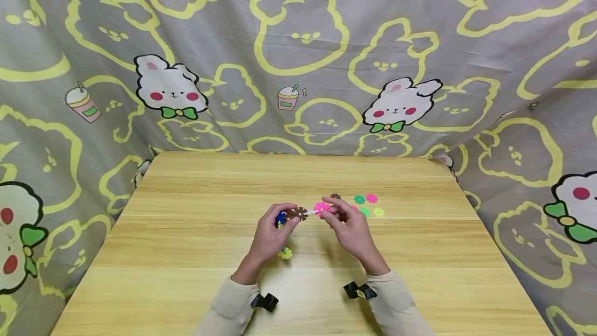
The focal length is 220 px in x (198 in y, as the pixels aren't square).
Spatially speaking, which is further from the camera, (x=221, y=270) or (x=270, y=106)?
(x=270, y=106)

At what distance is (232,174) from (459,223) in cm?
68.1

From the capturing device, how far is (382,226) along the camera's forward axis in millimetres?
594

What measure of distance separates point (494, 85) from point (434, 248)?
47.4 centimetres

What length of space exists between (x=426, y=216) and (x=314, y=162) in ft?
1.236

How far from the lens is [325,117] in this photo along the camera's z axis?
0.637 m

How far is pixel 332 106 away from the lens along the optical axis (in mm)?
613

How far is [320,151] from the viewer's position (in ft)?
2.426

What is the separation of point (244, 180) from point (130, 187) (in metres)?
0.313

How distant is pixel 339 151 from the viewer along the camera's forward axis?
0.745 meters

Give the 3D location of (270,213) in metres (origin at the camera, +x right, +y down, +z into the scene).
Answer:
(-0.055, 0.099, 0.430)

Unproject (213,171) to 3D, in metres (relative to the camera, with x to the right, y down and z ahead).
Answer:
(-0.272, 0.010, 0.692)

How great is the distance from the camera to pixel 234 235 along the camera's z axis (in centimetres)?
56.1

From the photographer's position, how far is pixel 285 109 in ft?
1.981

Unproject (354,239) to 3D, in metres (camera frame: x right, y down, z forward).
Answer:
(0.100, 0.141, 0.389)

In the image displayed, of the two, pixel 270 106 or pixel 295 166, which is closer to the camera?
pixel 270 106

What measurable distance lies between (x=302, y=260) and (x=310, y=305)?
4.03 inches

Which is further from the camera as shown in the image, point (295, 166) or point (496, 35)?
point (295, 166)

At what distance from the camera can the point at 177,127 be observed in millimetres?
658

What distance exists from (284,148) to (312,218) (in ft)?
0.944

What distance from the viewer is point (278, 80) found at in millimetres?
532
